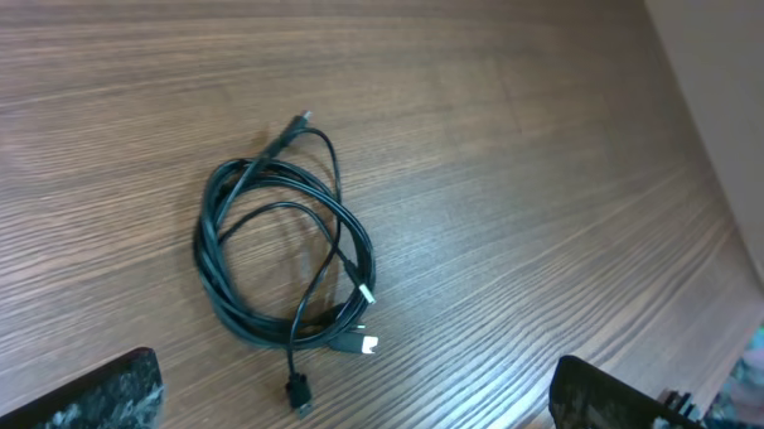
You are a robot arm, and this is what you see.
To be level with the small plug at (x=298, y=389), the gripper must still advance 11.5 cm.
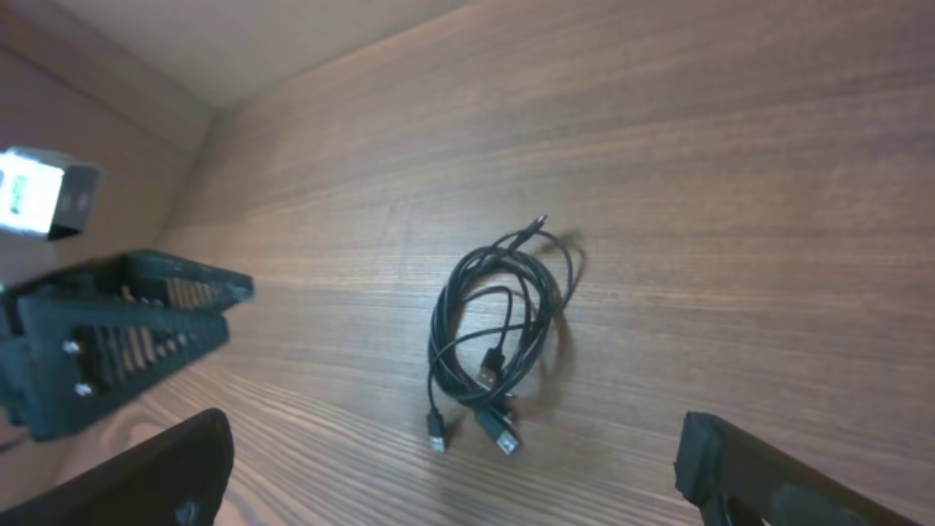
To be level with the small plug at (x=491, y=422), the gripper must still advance 19.7 cm.
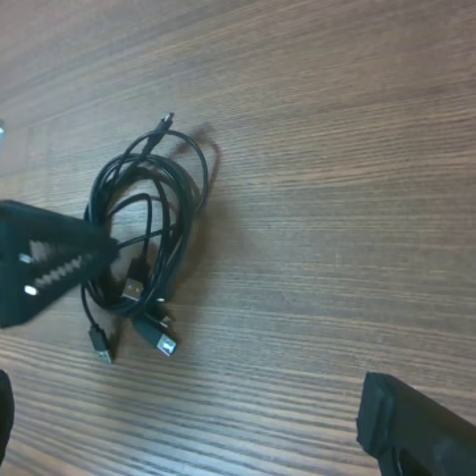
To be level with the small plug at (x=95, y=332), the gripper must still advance 21.2 cm.
